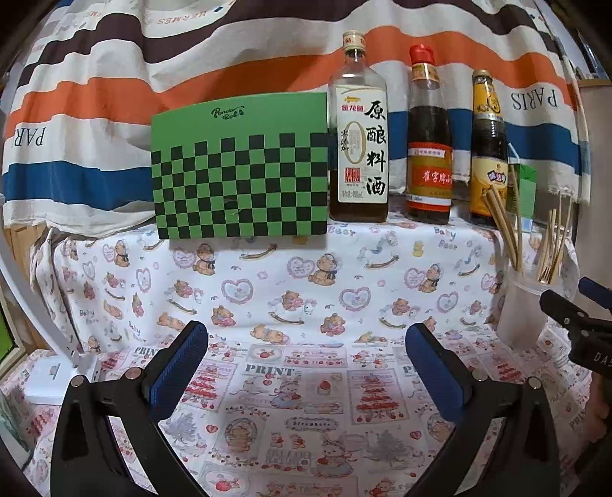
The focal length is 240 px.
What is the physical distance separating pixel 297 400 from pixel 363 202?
222 millimetres

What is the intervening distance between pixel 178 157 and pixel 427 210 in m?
0.286

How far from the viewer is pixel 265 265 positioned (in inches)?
9.68

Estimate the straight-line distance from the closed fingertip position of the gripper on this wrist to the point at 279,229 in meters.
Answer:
0.105

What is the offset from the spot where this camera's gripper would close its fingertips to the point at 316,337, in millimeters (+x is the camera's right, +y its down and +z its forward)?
(16, 67, 149)

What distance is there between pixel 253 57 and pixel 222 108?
0.449ft

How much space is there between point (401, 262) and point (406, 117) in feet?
0.624

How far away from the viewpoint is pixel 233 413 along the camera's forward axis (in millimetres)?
174

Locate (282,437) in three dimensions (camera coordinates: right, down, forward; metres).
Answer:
(-0.018, 0.152, 0.152)

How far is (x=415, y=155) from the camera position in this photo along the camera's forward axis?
254 mm

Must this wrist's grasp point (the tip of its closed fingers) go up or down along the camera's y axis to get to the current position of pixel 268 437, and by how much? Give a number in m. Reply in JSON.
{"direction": "down", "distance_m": 0.118}

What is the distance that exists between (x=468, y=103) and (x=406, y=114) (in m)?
0.114

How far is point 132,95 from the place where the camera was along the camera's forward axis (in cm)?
19.3

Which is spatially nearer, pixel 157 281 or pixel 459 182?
pixel 157 281

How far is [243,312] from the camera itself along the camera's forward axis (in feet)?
0.867

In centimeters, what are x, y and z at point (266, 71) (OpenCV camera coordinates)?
(-5.3, -25.6, 25.1)

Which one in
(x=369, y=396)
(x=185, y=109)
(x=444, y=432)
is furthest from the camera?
(x=369, y=396)

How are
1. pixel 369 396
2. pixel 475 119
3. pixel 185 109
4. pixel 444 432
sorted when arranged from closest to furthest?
pixel 444 432, pixel 185 109, pixel 369 396, pixel 475 119

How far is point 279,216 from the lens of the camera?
0.210m

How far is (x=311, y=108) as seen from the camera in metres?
0.175

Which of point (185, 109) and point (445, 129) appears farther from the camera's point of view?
point (445, 129)

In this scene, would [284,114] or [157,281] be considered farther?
[157,281]

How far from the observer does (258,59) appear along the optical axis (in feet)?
0.746

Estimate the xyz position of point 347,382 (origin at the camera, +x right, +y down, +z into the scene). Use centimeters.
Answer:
(4.5, 13.3, 21.7)

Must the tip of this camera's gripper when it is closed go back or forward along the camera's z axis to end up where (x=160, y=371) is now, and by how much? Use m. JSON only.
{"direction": "back", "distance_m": 0.065}

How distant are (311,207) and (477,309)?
289 mm

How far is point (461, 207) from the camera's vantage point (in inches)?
12.81
